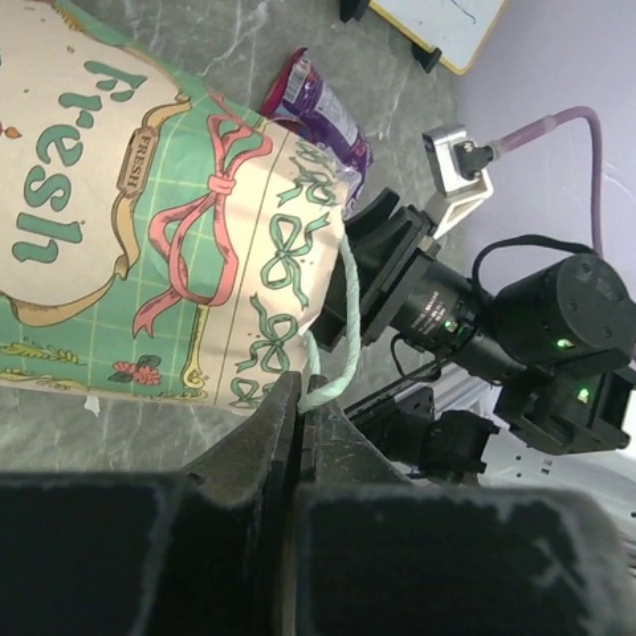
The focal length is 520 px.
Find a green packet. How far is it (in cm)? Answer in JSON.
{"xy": [119, 232], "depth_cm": 18.1}
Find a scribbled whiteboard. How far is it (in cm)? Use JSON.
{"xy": [455, 27], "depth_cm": 65.8}
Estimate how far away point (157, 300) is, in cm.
19.2
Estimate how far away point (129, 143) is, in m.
0.177
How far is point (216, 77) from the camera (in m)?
0.464
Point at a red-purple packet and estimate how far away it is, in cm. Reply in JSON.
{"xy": [301, 102], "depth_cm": 51.0}
